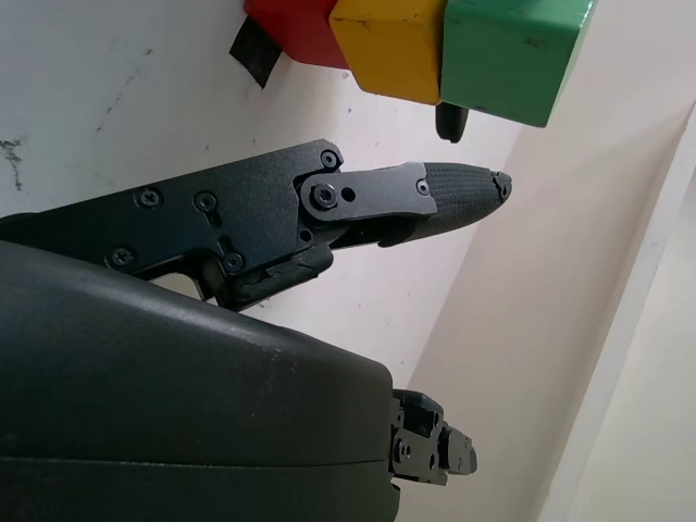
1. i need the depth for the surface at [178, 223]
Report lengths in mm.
Approximately 75 millimeters.
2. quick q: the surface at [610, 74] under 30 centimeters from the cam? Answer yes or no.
No
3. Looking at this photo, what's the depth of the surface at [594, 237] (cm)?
It's about 49.3 centimeters away.
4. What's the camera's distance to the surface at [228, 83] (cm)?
I'd estimate 21.3 centimeters.
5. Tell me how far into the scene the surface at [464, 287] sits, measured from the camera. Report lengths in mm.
542 millimeters, roughly.
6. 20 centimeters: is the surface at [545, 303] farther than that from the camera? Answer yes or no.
Yes
